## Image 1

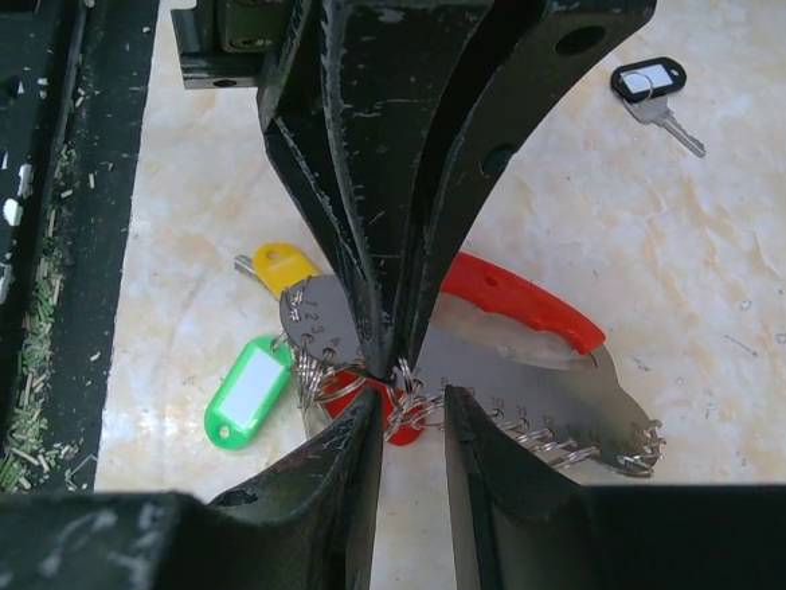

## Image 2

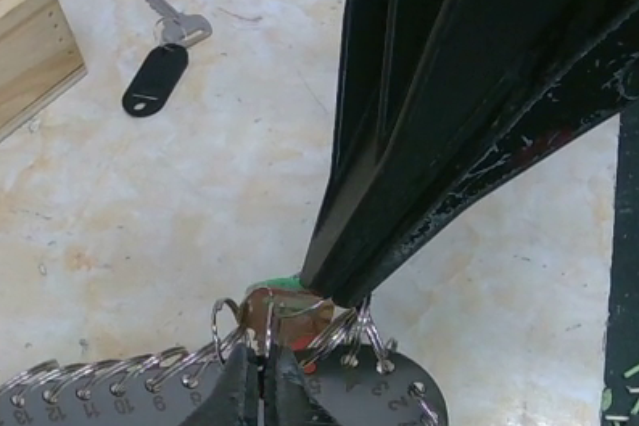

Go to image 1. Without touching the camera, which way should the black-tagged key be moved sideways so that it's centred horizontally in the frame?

left

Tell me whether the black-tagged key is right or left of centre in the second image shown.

left

